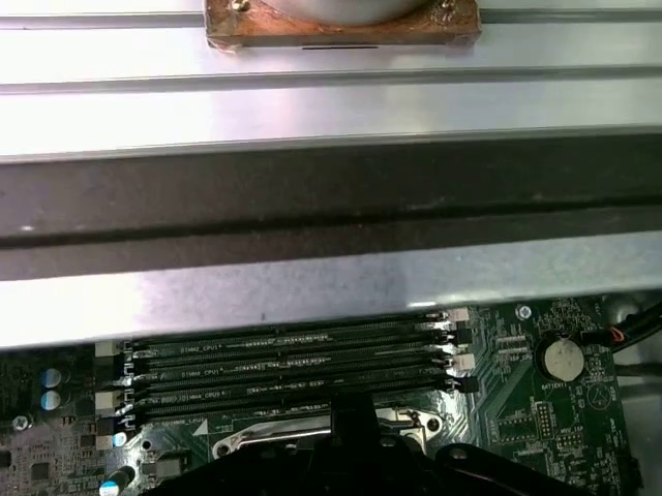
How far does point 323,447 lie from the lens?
0.110 meters

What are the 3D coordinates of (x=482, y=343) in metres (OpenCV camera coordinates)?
(0.073, 0.044, 0.196)

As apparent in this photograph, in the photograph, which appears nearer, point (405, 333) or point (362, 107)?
point (405, 333)

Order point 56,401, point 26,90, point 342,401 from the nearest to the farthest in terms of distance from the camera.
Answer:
1. point 342,401
2. point 56,401
3. point 26,90

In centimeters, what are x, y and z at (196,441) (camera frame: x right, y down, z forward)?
(-5.8, 8.2, 17.7)

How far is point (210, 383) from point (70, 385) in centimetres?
5.9

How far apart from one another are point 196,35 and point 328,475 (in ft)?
0.749

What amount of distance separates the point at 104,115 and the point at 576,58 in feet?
0.902

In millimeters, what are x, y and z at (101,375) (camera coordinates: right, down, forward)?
(-90, 49, 162)

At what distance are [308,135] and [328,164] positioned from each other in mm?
192

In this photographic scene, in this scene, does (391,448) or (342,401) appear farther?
(342,401)

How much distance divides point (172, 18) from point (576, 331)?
27.1 cm

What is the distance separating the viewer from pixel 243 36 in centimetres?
22.1

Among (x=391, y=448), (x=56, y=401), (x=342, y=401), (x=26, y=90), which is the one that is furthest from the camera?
(x=26, y=90)

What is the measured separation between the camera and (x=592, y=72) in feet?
0.813

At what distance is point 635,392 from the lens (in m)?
0.215

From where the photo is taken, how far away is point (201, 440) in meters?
0.177

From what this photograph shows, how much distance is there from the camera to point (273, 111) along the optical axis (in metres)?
0.226

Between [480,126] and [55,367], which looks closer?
[55,367]

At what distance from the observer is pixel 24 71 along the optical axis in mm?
212

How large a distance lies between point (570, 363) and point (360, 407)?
0.386 ft

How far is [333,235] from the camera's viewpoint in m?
0.044

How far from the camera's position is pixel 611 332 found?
0.604ft
